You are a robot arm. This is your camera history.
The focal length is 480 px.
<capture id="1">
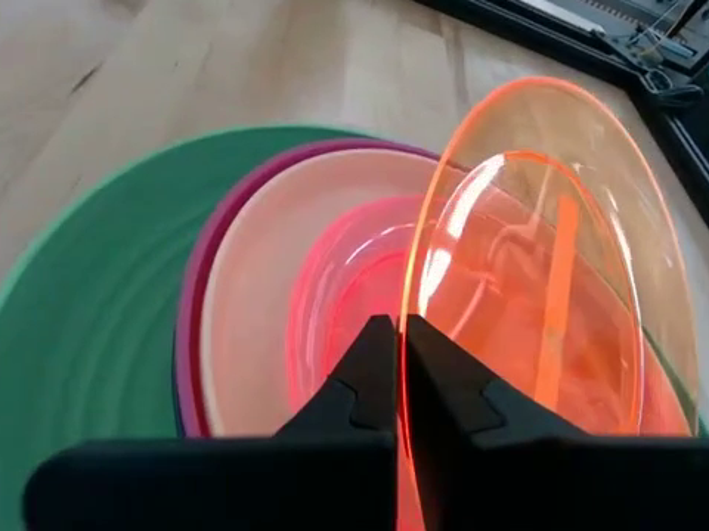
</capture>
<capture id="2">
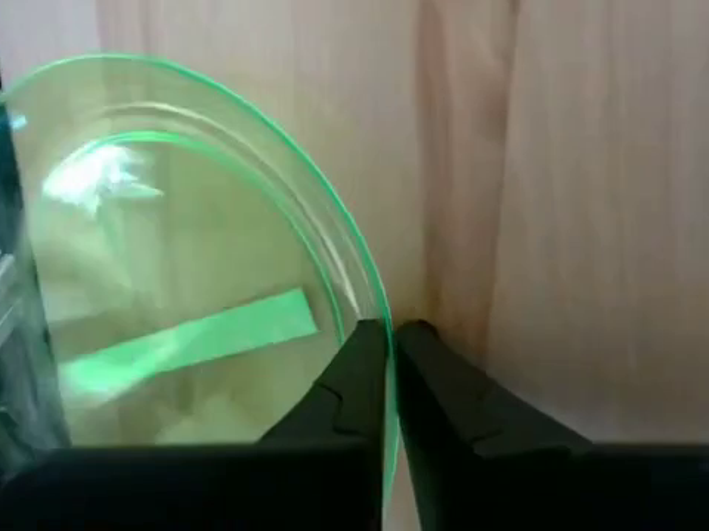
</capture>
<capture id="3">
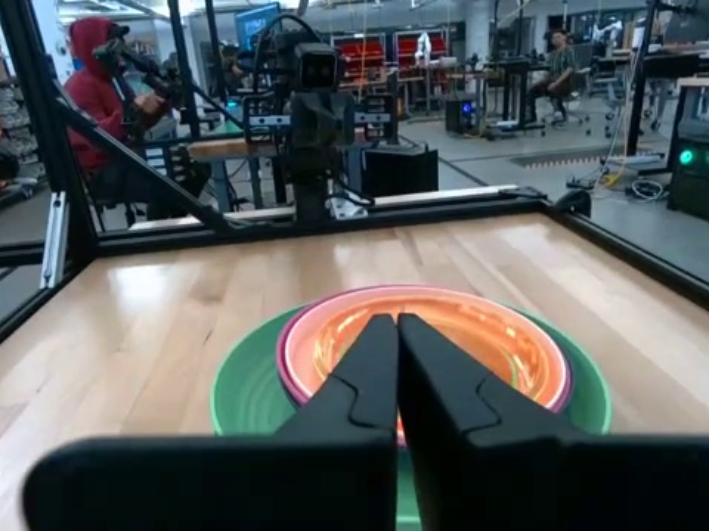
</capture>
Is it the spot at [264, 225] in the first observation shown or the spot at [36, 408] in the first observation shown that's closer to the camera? the spot at [36, 408] in the first observation shown
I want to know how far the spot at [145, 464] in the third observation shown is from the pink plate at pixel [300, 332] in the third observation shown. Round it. 12 in
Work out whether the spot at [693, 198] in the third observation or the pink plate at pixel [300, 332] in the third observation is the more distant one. the spot at [693, 198] in the third observation
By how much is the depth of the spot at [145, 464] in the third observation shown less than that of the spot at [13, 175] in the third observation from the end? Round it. 7 in
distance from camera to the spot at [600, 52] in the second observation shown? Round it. 3 in
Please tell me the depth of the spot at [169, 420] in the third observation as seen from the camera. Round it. 14 in
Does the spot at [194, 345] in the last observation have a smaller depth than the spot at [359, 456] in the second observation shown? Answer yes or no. no
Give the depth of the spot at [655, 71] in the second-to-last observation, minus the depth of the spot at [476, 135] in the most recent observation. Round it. -210 in
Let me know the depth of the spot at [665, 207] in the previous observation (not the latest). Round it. 3 in
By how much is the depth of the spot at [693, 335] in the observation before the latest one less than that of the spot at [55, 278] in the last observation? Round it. 22 in
